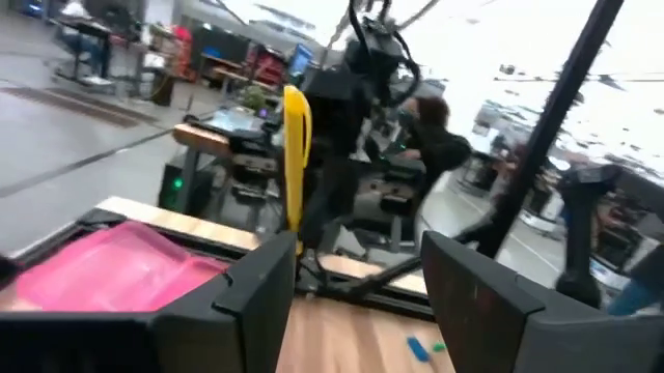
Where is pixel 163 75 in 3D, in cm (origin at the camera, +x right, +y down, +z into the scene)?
(-261.0, -174.4, 510.0)

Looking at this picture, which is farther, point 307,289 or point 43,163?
point 43,163

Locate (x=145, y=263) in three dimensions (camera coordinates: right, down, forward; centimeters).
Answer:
(-30.0, 11.9, 53.2)

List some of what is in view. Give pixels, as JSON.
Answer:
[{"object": "stick", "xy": [296, 167]}]

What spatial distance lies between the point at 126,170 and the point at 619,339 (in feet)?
11.360

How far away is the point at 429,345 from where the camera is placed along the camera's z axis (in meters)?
0.610

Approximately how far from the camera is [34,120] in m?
3.319

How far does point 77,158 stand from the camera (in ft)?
9.413

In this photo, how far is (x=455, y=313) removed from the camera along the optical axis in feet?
0.267

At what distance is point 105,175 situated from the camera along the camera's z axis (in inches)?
107.79

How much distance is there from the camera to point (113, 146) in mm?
3351

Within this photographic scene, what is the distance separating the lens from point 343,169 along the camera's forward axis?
32.1cm

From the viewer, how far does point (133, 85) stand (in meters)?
5.132

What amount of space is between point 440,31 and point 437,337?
5.022 meters

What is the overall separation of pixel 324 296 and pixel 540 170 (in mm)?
458

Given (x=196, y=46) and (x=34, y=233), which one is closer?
(x=34, y=233)

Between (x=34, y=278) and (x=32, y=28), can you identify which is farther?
(x=32, y=28)

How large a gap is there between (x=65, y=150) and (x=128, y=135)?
0.920 m
